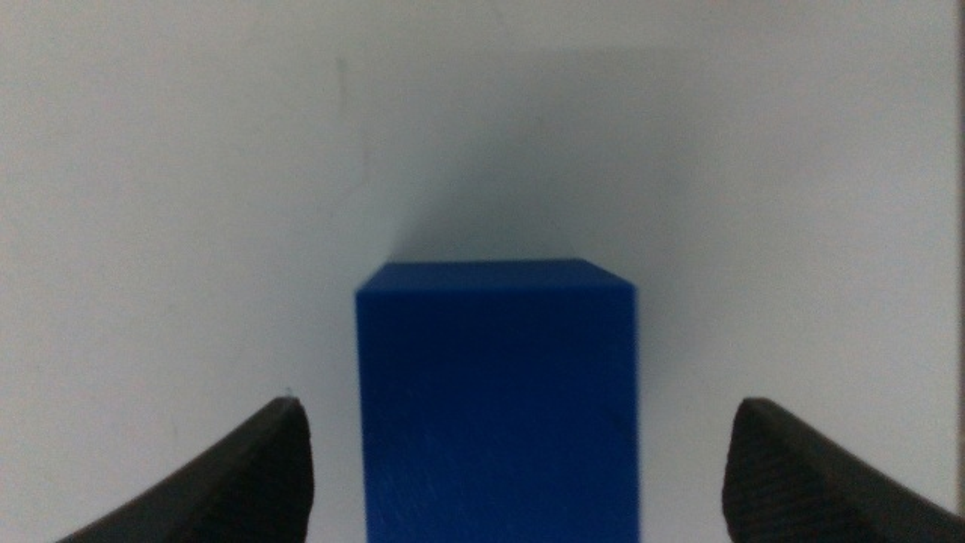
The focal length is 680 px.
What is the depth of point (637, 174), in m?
0.162
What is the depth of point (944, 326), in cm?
16.7
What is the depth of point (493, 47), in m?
0.159
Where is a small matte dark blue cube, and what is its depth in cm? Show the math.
Pixel: (498, 400)
Opposite edges: (360, 404), (636, 400)
Size in pixels = sqrt((636 - 360)**2 + (404 - 400)**2) = 276 px
Physical size ~ 4.7 cm
Depth = focal length * physical size / size in pixels = 680 * 4.7 / 276 = 11.6 cm
